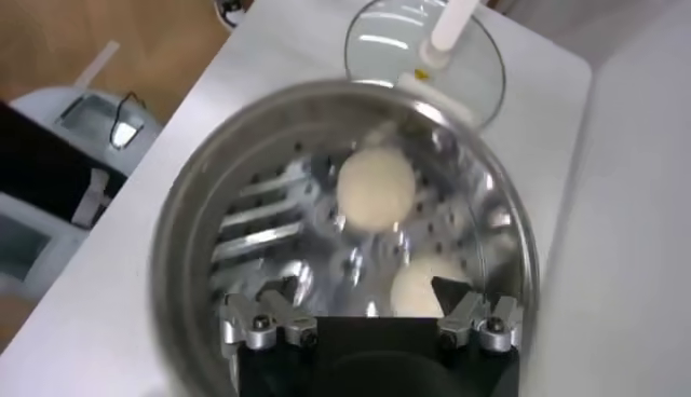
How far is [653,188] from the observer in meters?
0.434

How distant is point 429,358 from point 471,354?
2.1 cm

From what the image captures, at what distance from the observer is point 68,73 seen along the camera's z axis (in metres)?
1.225

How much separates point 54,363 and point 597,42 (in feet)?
3.343

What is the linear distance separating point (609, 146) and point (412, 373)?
0.578 metres

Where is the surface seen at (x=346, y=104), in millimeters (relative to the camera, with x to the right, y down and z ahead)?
(-3, -87, 321)

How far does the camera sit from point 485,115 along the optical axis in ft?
1.902

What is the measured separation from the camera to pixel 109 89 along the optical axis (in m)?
1.236

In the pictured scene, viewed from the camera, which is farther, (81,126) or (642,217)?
(81,126)

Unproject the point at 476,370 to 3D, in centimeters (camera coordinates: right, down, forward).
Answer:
(4.9, 6.6, 13.6)

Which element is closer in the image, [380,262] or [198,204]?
[198,204]

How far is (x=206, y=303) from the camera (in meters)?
0.304

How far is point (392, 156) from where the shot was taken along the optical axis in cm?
33.5

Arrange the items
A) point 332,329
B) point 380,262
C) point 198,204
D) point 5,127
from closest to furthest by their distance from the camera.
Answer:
point 332,329
point 198,204
point 380,262
point 5,127

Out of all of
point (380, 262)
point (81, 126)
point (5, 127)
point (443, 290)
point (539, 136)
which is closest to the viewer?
point (443, 290)

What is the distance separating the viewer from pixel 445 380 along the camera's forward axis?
12.3 centimetres

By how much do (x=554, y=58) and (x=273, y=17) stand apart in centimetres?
50.8

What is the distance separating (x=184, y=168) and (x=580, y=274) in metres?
0.506

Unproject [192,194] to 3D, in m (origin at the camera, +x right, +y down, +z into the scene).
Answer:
(-0.124, -0.004, 0.279)

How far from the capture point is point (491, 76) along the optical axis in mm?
605

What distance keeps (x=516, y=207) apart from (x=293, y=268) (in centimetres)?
20.3

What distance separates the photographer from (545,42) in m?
0.653

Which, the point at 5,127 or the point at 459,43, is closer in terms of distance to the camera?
the point at 459,43
